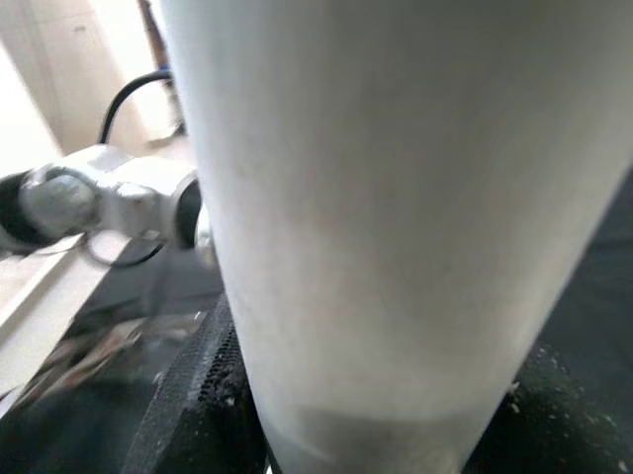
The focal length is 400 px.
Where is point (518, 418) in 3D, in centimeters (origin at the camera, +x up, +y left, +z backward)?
(-2.8, -3.1, -6.0)

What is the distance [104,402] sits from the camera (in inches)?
10.12

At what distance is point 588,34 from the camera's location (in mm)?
35

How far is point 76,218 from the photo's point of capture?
0.939 feet

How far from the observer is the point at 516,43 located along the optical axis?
0.04 m

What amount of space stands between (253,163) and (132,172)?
0.887ft

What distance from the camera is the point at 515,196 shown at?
4.2 cm

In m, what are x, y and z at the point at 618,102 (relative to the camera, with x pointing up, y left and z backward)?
(0.013, -0.030, -0.039)

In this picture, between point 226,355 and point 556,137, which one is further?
point 226,355

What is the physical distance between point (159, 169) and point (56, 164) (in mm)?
83

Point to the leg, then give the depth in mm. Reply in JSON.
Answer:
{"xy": [395, 198], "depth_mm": 43}

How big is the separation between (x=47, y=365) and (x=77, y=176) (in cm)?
13.9

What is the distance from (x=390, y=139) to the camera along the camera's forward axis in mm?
40

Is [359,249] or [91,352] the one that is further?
[91,352]

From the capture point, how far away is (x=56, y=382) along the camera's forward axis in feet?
0.90

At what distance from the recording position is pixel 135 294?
34.9cm

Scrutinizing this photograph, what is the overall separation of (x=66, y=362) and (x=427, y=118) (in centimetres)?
33.2

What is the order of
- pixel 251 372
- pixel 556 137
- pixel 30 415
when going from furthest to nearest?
pixel 30 415, pixel 251 372, pixel 556 137
